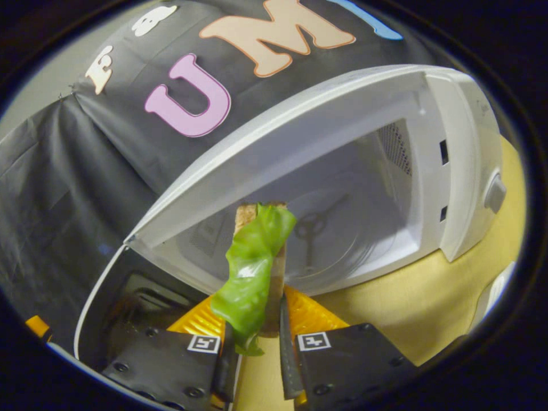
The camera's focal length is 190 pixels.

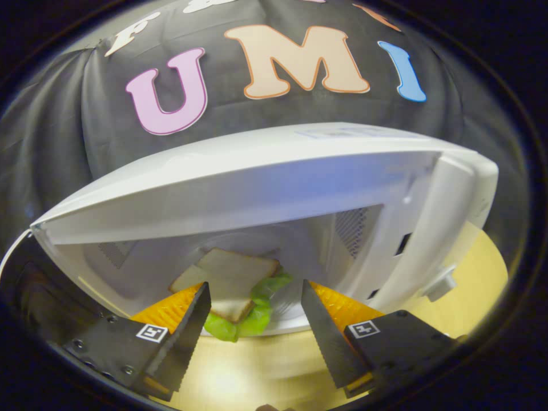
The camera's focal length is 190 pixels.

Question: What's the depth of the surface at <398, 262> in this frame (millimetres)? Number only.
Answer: 117

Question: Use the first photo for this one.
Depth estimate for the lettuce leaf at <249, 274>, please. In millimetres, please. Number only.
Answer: 96

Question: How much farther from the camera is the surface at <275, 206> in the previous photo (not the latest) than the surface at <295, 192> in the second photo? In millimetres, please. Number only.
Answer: 47

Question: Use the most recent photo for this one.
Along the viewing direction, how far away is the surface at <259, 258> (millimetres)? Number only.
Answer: 221

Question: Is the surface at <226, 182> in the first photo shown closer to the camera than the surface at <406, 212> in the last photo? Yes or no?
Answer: no

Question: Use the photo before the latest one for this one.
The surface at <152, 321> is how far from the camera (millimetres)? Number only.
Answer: 125

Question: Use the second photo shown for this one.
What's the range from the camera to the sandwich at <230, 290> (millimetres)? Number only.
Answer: 181

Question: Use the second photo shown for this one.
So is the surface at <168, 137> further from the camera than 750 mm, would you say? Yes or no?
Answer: no

